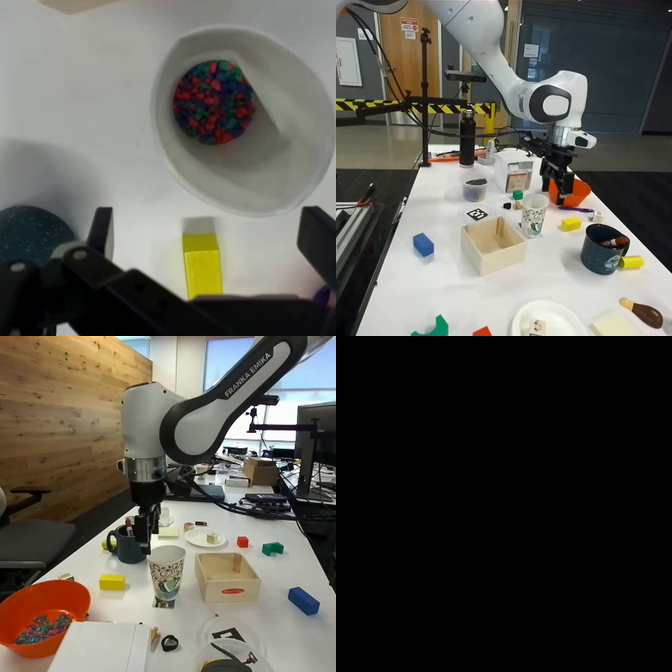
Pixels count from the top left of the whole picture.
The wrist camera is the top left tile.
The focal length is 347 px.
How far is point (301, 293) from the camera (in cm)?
31.3
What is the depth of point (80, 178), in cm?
29.3
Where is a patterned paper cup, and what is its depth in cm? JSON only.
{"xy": [304, 124], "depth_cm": 19.2}
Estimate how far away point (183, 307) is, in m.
0.081
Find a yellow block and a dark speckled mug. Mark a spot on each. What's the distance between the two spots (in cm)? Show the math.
Yellow block: at (203, 270), depth ≈ 27.9 cm
Dark speckled mug: at (22, 232), depth ≈ 26.3 cm
Gap in the image plane ≈ 14.4 cm
Depth gap = 27.9 − 26.3 = 1.6 cm
Distance = √(gap in the image plane² + depth gap²) = √(14.4² + 1.6²) = 14.5 cm
